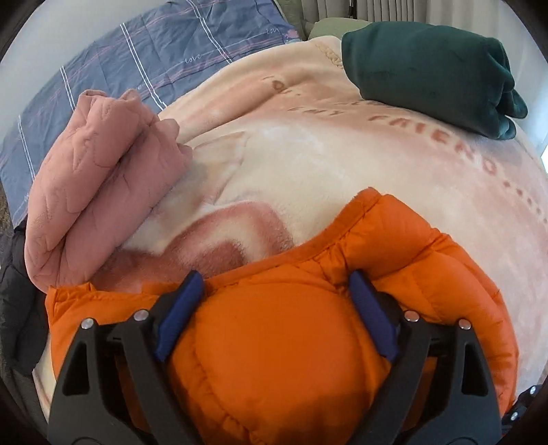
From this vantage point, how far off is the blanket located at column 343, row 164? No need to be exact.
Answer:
approx. 155 mm
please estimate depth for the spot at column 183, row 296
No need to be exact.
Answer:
approx. 86 mm
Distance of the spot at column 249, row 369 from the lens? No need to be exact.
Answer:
approx. 64 mm
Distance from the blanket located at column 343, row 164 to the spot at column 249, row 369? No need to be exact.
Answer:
approx. 148 mm
